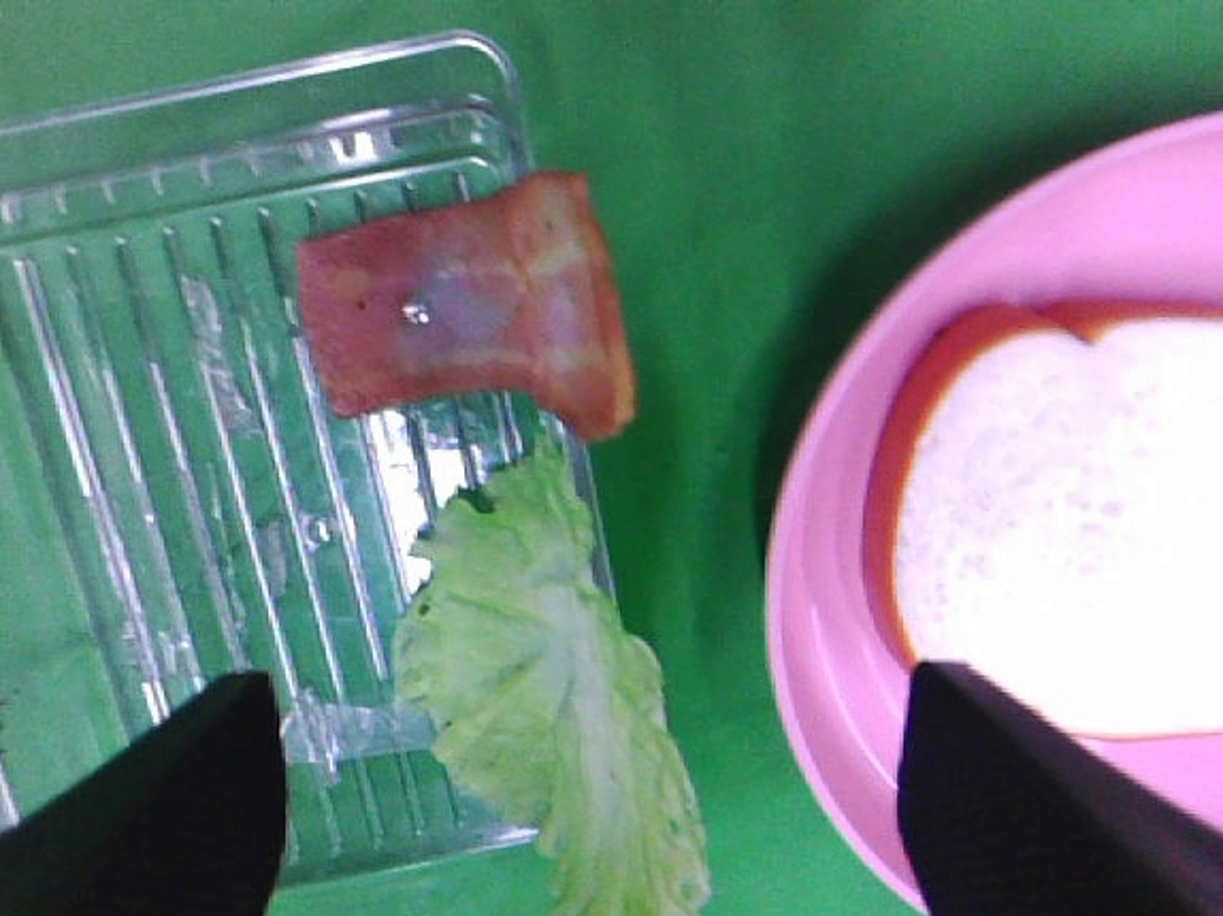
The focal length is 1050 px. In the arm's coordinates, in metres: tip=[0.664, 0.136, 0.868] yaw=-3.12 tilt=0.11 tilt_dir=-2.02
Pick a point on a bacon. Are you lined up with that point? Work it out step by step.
Bacon: at (491, 292)
Spot straight below the gripper: (558, 513)
Offset right in the picture ≈ -0.014 m
Offset up in the picture ≈ 0.037 m
Picture right, in the arm's axes = (cos(yaw), sin(yaw)) = (cos(-3.12), sin(-3.12)) = (-1.000, -0.022)
Picture up, in the arm's axes = (-sin(yaw), cos(yaw)) = (0.022, -1.000)
Move = offset right * picture right + offset up * picture up = -0.014 * (-1.000, -0.022) + 0.037 * (0.022, -1.000) = (0.015, -0.037) m
New position = tip + move = (0.664, 0.136) + (0.015, -0.037) = (0.679, 0.099) m
Length of the move = sqrt(0.015^2 + (-0.037)^2) = 0.040 m
Lined up (within 0.02 m)? 0.040 >= 0.02, so no
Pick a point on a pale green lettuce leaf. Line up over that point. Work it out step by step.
Pale green lettuce leaf: at (542, 697)
Spot straight below the gripper: (558, 513)
Offset right in the picture ≈ -0.001 m
Offset up in the picture ≈ -0.058 m
Picture right, in the arm's axes = (cos(yaw), sin(yaw)) = (cos(-3.12), sin(-3.12)) = (-1.000, -0.022)
Picture up, in the arm's axes = (-sin(yaw), cos(yaw)) = (0.022, -1.000)
Move = offset right * picture right + offset up * picture up = -0.001 * (-1.000, -0.022) + (-0.058) * (0.022, -1.000) = (0.000, 0.058) m
New position = tip + move = (0.664, 0.136) + (0.000, 0.058) = (0.664, 0.194) m
Length of the move = sqrt(0.000^2 + 0.058^2) = 0.058 m
Lined up before the move (within 0.02 m)? 0.058 >= 0.02, so no
